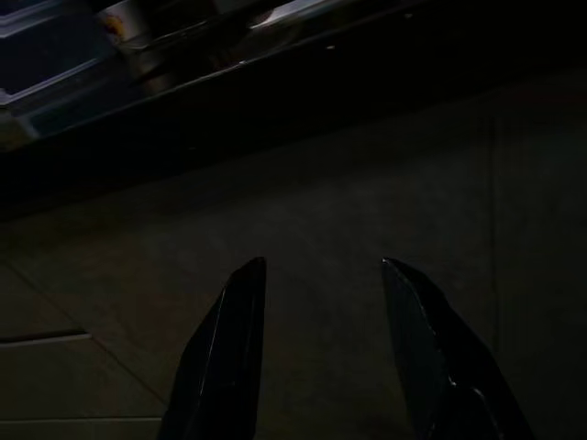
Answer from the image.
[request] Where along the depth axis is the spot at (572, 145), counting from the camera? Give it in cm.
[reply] About 24.4 centimetres.
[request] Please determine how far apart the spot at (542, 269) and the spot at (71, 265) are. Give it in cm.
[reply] About 47.2 centimetres.
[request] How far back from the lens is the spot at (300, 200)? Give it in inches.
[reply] About 12.0 inches.
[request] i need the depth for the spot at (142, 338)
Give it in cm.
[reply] About 49.3 centimetres.
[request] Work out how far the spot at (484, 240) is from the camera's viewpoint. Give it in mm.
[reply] About 304 millimetres.
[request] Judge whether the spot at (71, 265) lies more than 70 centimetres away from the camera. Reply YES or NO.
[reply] NO.
